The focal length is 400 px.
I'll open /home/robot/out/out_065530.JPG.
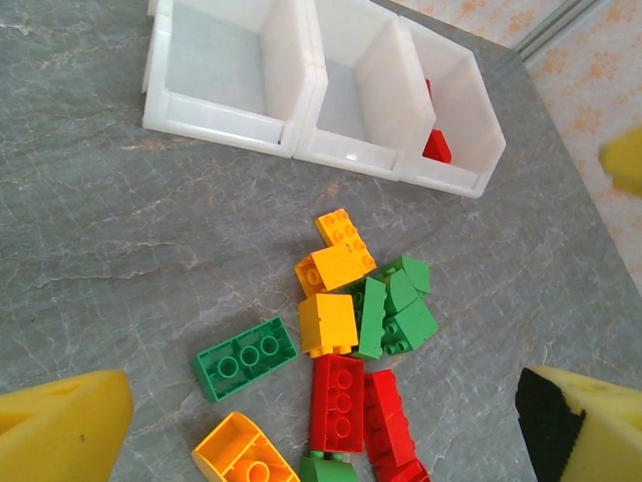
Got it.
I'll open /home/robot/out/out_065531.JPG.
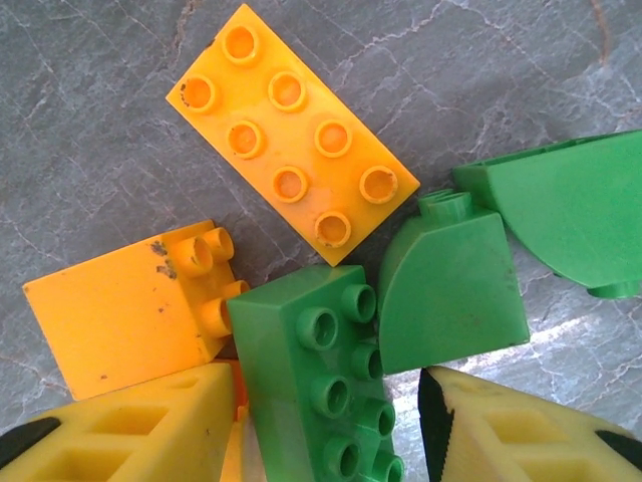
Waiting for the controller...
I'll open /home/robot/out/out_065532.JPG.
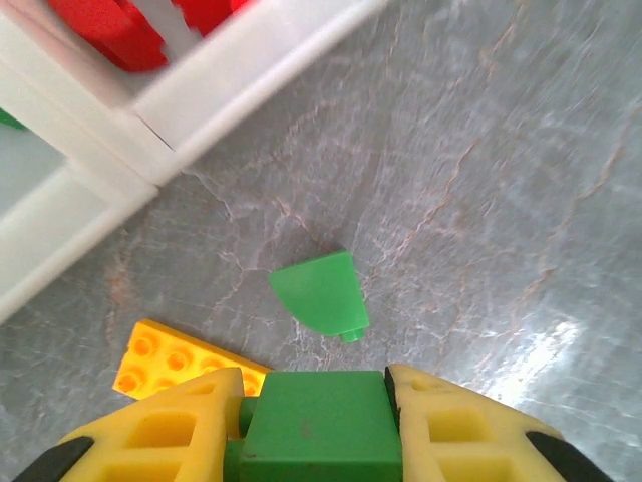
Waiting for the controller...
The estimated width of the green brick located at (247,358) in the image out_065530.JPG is three centimetres.
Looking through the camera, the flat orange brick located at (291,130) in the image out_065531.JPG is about ten centimetres away.
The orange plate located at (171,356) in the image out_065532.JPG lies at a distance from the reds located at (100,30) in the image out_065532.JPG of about thirteen centimetres.
